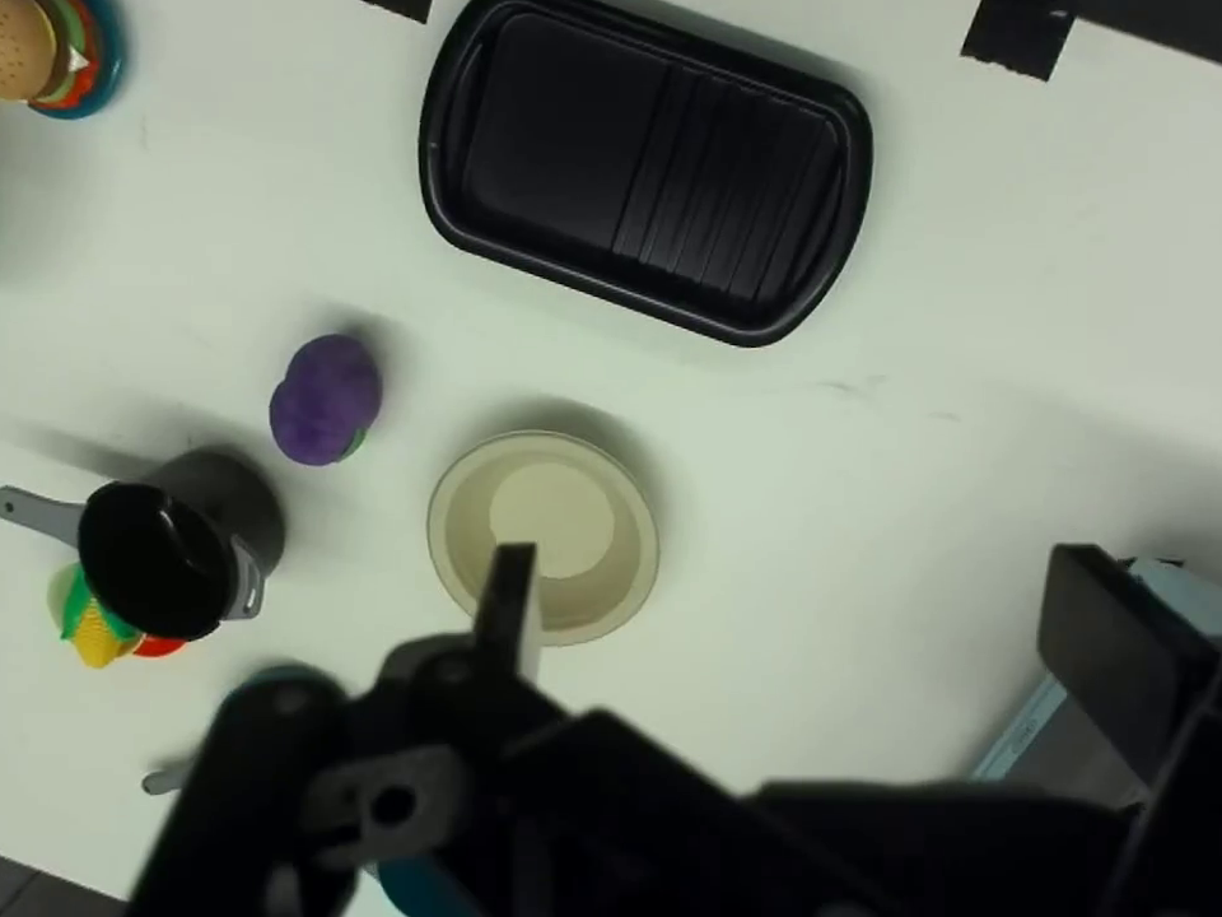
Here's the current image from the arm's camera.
left or right: which way does the white bowl @ (563, 508) go to reach the purple plush toy @ (326, 396)? left
Given a 100 mm finger opening, is the purple plush toy @ (326, 396) narrow enough? Answer yes or no. yes
